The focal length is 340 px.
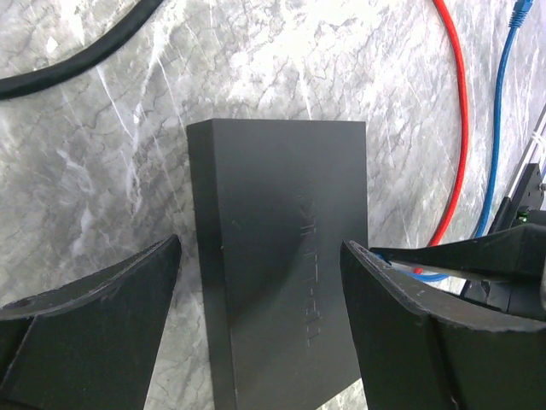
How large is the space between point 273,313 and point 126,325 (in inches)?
3.03

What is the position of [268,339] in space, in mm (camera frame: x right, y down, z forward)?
(-2, 63, 160)

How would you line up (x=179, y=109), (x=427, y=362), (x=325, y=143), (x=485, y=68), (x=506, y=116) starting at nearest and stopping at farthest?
(x=427, y=362), (x=179, y=109), (x=325, y=143), (x=485, y=68), (x=506, y=116)

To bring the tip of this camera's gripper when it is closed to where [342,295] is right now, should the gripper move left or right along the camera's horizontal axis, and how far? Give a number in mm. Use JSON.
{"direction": "right", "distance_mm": 46}

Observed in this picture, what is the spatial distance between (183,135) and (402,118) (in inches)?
7.10

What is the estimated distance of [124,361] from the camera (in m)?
0.098

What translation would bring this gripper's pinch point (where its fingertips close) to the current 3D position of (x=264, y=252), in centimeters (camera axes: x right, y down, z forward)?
(0.3, 0.3, 0.5)

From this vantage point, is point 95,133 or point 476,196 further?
point 476,196

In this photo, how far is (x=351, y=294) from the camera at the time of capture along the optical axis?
0.423 feet

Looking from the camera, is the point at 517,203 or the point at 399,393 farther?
the point at 517,203

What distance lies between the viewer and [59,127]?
0.123 meters

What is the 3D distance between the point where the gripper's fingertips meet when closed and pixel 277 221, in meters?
0.016

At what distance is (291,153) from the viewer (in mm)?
159

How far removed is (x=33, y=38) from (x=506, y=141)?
46.2 centimetres

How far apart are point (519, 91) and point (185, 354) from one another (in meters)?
0.483

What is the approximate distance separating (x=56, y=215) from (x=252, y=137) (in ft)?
0.271

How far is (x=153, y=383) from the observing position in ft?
0.502

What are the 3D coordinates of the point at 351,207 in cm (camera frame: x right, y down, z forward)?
(4.5, 0.0, 18.9)

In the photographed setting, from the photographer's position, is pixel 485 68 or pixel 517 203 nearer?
pixel 485 68

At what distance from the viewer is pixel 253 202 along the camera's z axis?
0.148 m

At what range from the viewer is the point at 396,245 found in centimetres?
26.8

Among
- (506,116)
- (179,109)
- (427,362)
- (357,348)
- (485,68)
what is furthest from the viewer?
(506,116)

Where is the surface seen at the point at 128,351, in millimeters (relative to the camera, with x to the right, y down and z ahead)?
(-43, 44, 100)

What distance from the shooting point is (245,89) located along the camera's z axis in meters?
0.171

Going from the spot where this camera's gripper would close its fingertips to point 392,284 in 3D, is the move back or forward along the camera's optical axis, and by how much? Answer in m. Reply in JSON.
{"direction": "back", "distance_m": 0.056}

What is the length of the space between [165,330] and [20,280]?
62 mm

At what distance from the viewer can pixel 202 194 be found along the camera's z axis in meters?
0.148
